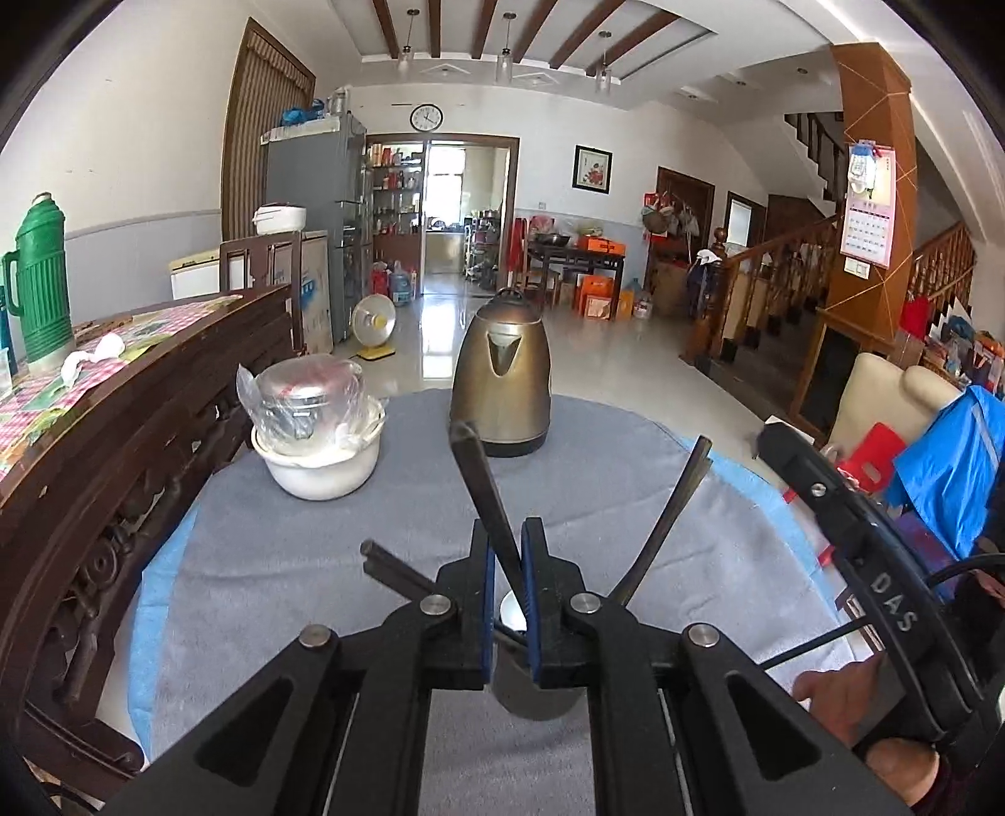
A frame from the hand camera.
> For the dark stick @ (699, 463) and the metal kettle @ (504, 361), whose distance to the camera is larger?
metal kettle
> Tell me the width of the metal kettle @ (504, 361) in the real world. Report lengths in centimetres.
13.4
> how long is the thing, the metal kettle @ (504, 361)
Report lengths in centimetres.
23.9
